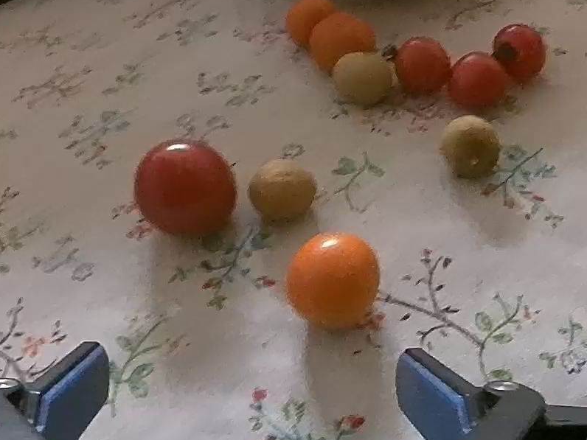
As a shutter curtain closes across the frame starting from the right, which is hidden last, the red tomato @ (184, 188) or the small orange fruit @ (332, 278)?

The red tomato

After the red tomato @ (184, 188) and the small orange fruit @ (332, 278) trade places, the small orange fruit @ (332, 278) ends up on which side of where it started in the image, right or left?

Left

